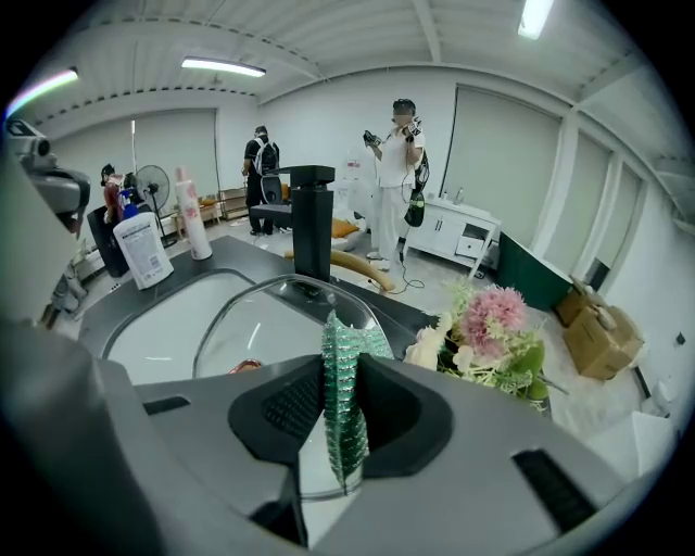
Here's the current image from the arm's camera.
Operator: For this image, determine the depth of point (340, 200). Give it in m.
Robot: ~2.446 m
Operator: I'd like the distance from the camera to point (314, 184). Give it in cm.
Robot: ~17.5 cm
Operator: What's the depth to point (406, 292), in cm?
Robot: ~153.8 cm
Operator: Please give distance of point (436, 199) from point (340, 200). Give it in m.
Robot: ~1.414 m
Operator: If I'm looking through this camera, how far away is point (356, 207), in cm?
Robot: ~244.7 cm
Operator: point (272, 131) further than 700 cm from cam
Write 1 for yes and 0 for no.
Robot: 0
